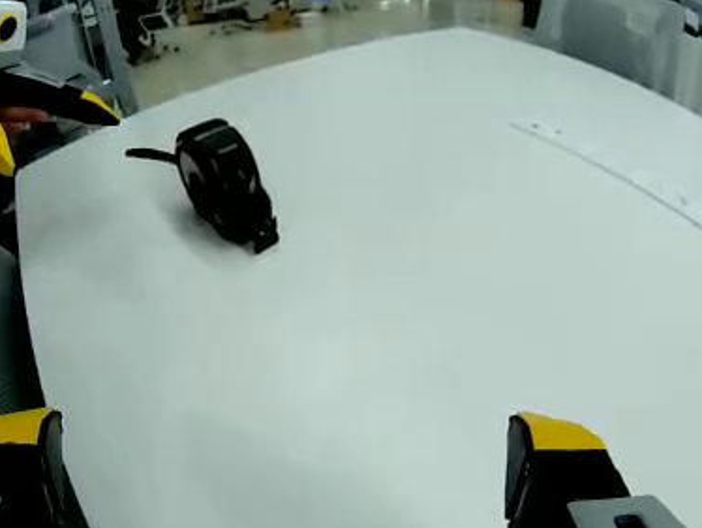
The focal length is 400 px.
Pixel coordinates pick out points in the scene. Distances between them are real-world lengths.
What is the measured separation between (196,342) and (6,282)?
23.6 centimetres

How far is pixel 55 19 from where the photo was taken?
2.661 ft

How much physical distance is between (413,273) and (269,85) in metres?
0.493

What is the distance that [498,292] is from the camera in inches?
10.32

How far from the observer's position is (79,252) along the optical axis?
1.034 feet

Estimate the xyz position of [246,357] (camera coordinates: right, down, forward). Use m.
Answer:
(-0.061, 0.058, 0.231)

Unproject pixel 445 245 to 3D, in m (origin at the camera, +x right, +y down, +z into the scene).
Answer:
(0.073, -0.013, 0.299)

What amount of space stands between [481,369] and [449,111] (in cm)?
37.9

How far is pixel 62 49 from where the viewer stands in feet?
2.958

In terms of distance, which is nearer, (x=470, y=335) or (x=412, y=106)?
(x=470, y=335)

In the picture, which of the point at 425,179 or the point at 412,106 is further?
the point at 412,106

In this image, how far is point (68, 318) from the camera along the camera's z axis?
255 millimetres

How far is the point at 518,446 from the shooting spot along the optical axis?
95 mm

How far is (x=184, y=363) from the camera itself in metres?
0.228

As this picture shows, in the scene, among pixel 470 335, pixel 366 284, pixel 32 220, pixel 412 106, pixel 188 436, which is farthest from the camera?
pixel 412 106

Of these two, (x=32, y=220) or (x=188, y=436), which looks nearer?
(x=188, y=436)

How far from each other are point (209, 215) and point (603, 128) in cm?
51.6

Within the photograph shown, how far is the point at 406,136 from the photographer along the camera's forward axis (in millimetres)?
444

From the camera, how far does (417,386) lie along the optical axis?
0.709 ft

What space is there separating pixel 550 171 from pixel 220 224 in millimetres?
330

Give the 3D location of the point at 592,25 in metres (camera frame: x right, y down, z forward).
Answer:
(0.704, -0.613, 0.805)

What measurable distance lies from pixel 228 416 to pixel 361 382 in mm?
76

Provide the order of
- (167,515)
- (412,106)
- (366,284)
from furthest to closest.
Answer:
(412,106), (366,284), (167,515)
